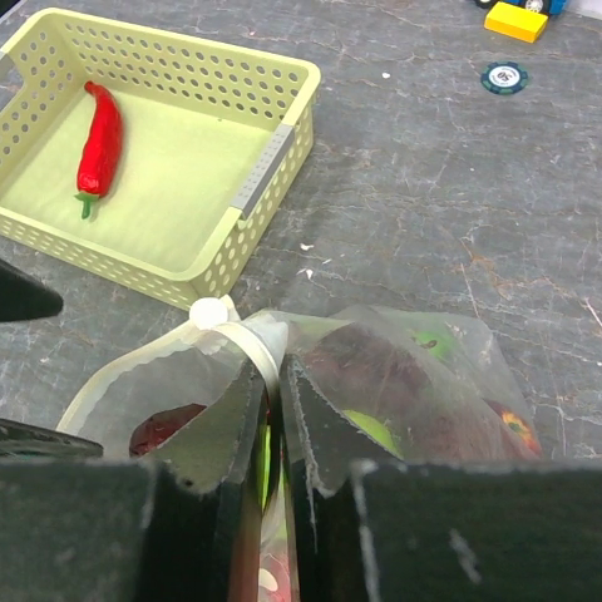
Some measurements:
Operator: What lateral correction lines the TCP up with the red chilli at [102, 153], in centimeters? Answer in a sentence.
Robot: Centering the tool tip on the red chilli at [102, 153] calls for a sideways translation of 15.8 centimeters to the left.
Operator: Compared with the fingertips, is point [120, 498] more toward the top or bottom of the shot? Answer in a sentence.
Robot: Point [120, 498] is nearer the bottom of the shot than the fingertips.
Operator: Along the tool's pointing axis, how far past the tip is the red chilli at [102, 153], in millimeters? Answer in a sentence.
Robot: Counting only the direction the gripper points, the red chilli at [102, 153] is ahead of the jaw tips by 331 millimeters.
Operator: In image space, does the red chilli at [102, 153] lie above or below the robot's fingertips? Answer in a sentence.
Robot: The red chilli at [102, 153] appears above the robot's fingertips in the picture.
